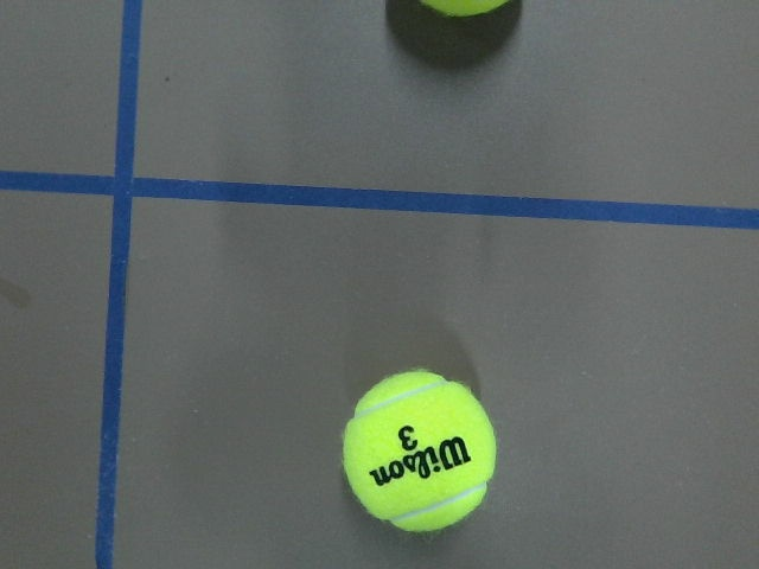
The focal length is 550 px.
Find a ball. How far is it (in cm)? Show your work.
Location: (420, 438)
Edge pixels: (347, 423), (488, 479)
Span in the image = √((488 − 347)² + (479 − 423)²) = 152 px
Actual span ≈ 6.1 cm
Distance from the camera = focal length × actual span / span in the image = 550 × 6.1 / 152 = 22.1 cm
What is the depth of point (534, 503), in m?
0.27
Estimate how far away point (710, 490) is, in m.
0.27
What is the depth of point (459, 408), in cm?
22.9
